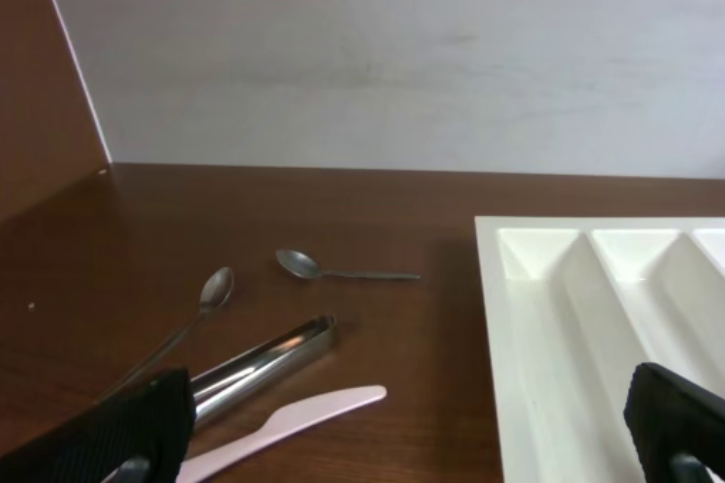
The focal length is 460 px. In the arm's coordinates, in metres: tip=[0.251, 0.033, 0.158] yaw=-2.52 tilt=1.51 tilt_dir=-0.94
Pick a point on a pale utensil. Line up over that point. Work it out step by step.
Pale utensil: at (321, 406)
Spot straight below the gripper: below the picture
Gap right in the picture ≈ -0.062 m
Gap up in the picture ≈ 0.134 m
Picture right, in the arm's axes = (cos(yaw), sin(yaw)) = (cos(-2.52), sin(-2.52)) = (-0.813, -0.582)
Picture up, in the arm's axes = (-sin(yaw), cos(yaw)) = (0.582, -0.813)
Move = gap right * picture right + gap up * picture up = -0.062 * (-0.813, -0.582) + 0.134 * (0.582, -0.813) = (0.128, -0.073) m
New position = tip + move = (0.251, 0.033) + (0.128, -0.073) = (0.379, -0.040) m
Length of the move = sqrt(0.128^2 + (-0.073)^2) = 0.147 m
Lined up before moving (within 0.02 m)? 0.147 >= 0.02, so no
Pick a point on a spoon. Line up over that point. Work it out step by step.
Spoon: at (296, 262)
Spot straight below the gripper: below the picture
Gap right in the picture ≈ -0.111 m
Gap up in the picture ≈ 0.284 m
Picture right, in the arm's axes = (cos(yaw), sin(yaw)) = (cos(-2.52), sin(-2.52)) = (-0.813, -0.582)
Picture up, in the arm's axes = (-sin(yaw), cos(yaw)) = (0.582, -0.813)
Move = gap right * picture right + gap up * picture up = -0.111 * (-0.813, -0.582) + 0.284 * (0.582, -0.813) = (0.256, -0.166) m
New position = tip + move = (0.251, 0.033) + (0.256, -0.166) = (0.507, -0.133) m
Length of the move = sqrt(0.256^2 + (-0.166)^2) = 0.305 m
Lined up before moving (within 0.02 m)? 0.305 >= 0.02, so no
